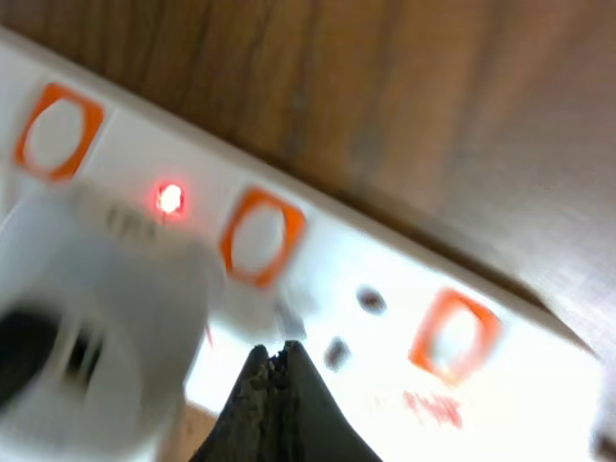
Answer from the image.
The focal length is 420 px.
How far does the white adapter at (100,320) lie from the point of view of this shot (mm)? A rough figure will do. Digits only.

68

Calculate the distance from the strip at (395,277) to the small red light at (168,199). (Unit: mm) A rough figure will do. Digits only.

58

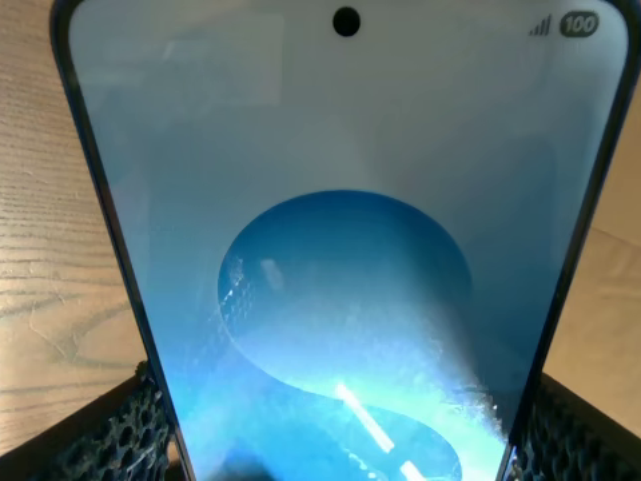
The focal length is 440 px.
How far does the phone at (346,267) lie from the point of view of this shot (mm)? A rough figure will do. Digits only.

71

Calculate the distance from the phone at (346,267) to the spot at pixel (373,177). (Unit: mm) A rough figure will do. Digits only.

16

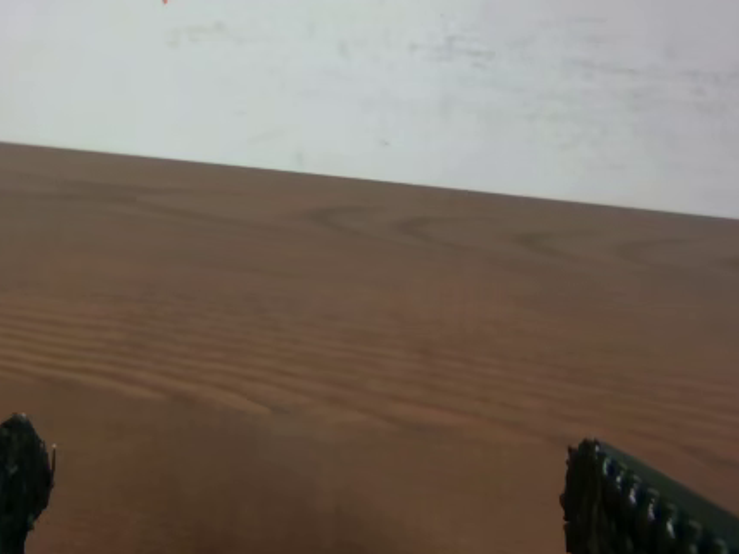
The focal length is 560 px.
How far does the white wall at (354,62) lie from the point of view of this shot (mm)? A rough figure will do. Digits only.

533

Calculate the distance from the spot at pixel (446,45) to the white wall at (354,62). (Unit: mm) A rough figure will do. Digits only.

86

